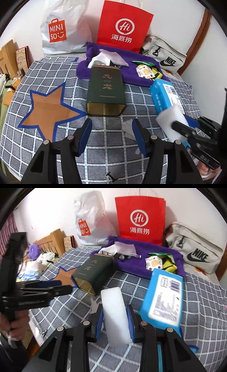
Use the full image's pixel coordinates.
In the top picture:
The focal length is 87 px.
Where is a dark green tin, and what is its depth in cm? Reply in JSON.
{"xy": [105, 90], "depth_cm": 17.2}
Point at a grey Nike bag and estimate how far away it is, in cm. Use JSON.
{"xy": [165, 59], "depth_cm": 39.6}
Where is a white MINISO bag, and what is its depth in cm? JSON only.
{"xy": [62, 31], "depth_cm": 21.1}
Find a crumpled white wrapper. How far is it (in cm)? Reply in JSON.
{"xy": [128, 125], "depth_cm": 20.7}
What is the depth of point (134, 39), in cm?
34.0
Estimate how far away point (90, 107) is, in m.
0.17
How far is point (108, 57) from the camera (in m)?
0.29
